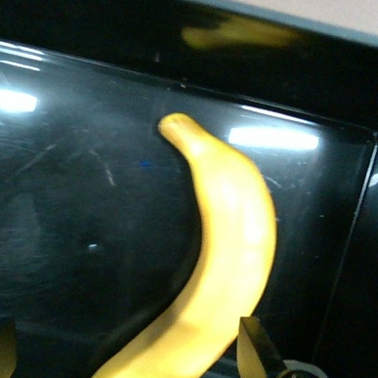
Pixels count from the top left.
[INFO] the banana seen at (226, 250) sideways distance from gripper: 1.9 in to the right
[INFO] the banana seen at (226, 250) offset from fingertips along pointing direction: 1.2 in
